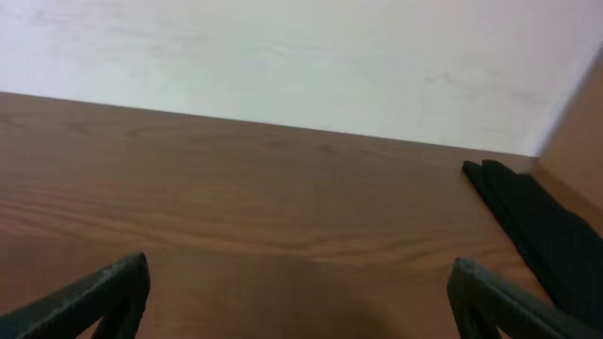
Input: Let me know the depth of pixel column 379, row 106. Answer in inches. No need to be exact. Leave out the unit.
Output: 23
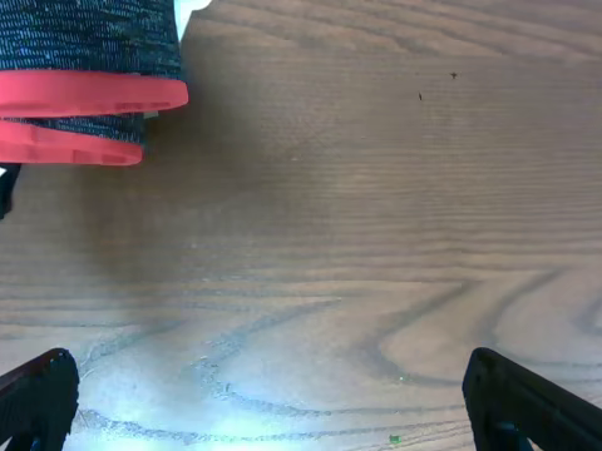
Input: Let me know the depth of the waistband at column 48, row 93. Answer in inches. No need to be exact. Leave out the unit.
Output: 5
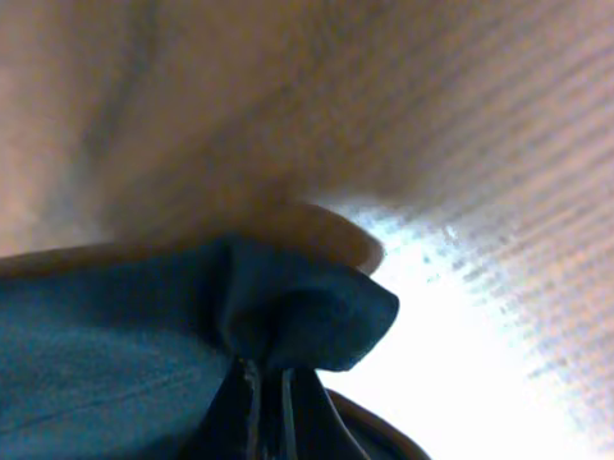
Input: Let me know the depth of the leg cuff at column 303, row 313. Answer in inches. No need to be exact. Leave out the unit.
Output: 3
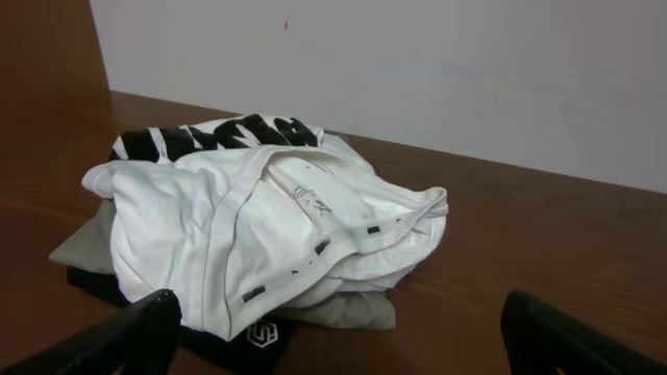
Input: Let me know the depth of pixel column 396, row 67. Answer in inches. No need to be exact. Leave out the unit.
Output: 22
